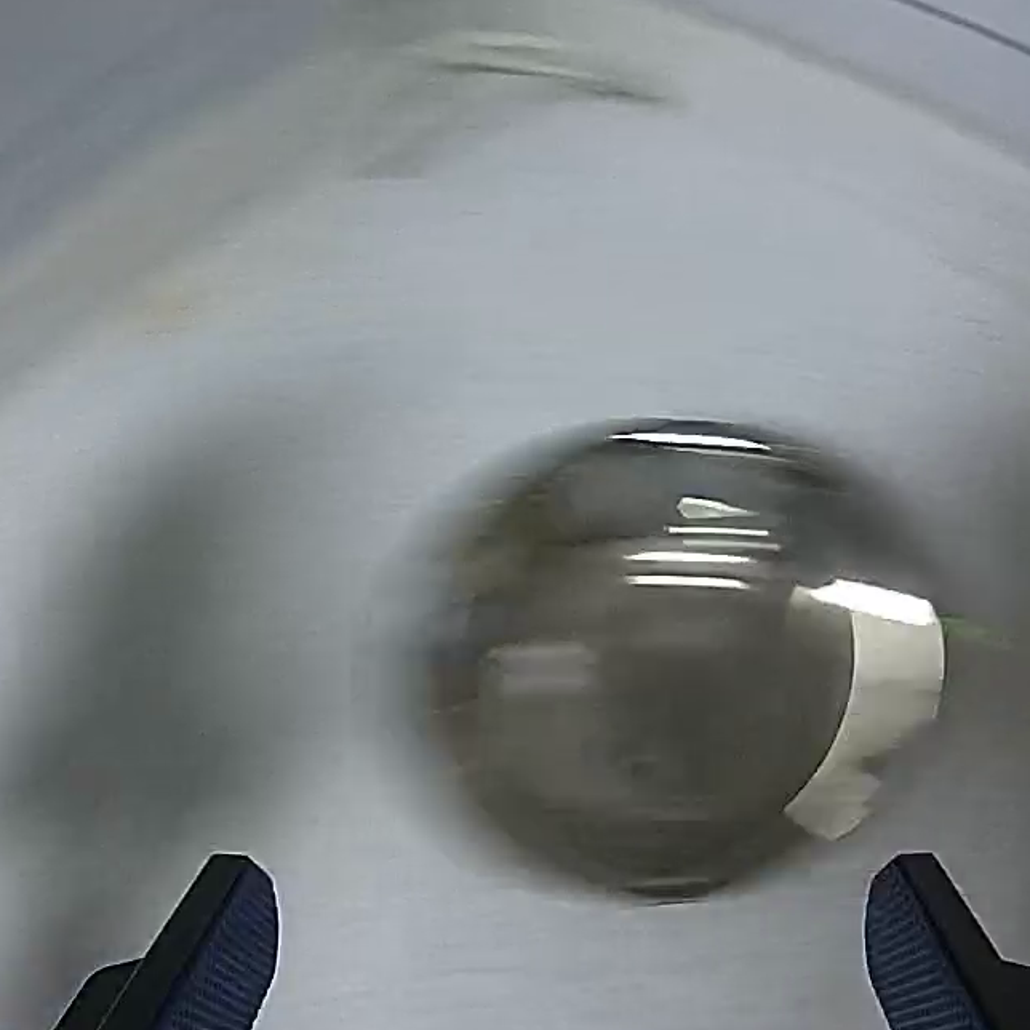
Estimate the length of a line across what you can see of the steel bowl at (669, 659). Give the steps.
Real span ≈ 14.8 cm
Opposite edges: (465, 805), (875, 518)
Span in the image = √((875 - 465)² + (805 - 518)²) = 500 px
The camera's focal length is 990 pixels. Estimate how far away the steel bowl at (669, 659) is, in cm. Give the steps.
Distance = focal length · real span / span in the image = 990 · 14.8 / 500 = 29.3 cm
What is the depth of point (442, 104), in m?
0.441
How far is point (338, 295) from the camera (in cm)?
38.0
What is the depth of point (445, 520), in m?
0.315
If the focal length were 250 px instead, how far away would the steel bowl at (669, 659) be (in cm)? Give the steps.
Distance = focal length · real span / span in the image = 250 · 14.8 / 500 = 7.4 cm
